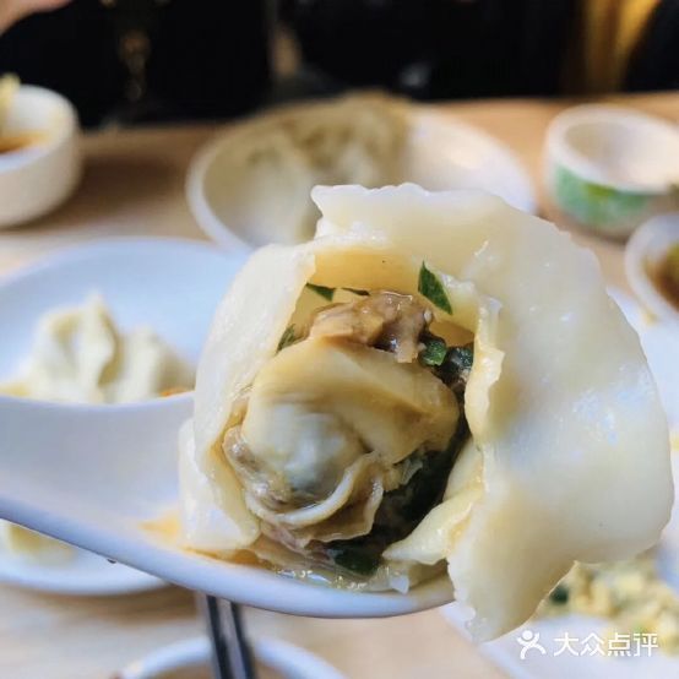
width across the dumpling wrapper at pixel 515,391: 55 millimetres
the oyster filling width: 25 millimetres
